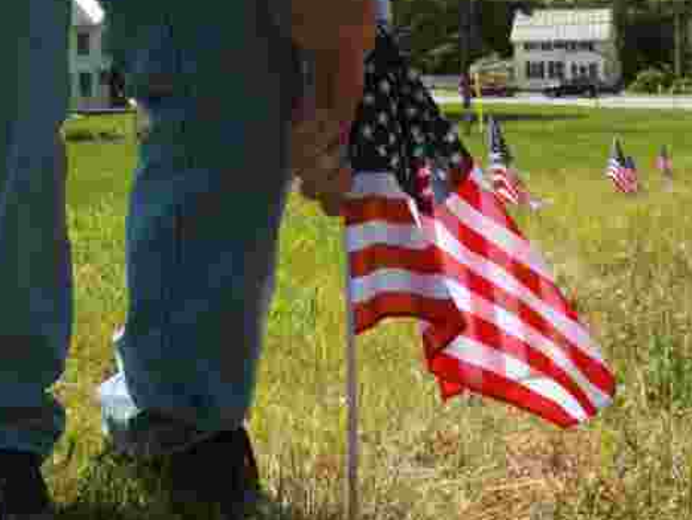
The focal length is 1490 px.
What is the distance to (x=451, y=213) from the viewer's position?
2513 millimetres

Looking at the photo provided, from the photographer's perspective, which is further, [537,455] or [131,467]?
[537,455]

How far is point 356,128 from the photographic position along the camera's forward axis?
2426 millimetres

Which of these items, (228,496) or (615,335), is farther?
(615,335)

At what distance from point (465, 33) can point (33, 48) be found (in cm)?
6621

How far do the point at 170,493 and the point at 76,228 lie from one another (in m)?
5.48

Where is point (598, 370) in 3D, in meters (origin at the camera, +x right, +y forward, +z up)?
(0.44, 2.59, -0.19)

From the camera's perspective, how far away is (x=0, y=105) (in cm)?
215

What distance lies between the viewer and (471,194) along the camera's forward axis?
8.35 feet

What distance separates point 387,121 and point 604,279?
167 inches

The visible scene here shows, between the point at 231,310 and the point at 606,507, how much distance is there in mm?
838

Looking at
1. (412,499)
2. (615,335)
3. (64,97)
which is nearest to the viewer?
(64,97)

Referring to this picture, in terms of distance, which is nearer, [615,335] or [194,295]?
[194,295]

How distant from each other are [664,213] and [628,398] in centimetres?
874

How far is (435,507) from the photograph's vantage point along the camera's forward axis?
2.78 m

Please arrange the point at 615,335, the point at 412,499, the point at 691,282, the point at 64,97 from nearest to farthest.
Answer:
the point at 64,97 < the point at 412,499 < the point at 615,335 < the point at 691,282

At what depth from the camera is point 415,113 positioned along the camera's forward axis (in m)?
2.48

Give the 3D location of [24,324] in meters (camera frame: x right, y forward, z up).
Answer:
(-0.47, 2.22, -0.09)

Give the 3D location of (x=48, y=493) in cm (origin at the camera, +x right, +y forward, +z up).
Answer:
(-45, 231, -35)

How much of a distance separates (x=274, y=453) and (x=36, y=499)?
83cm

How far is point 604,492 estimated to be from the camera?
2896mm

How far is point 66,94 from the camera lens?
2273 mm

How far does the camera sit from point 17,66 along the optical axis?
2.15m
